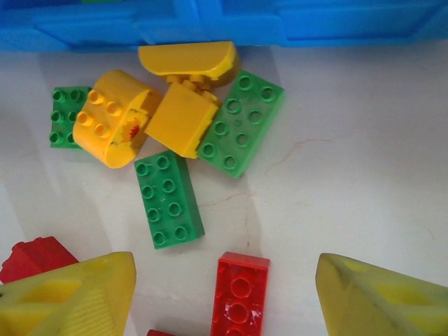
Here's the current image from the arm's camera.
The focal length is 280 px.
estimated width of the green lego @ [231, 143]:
3.3 cm
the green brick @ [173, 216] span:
6.1 cm
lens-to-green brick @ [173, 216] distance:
18.3 cm
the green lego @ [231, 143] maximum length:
6.2 cm
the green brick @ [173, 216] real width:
3.5 cm
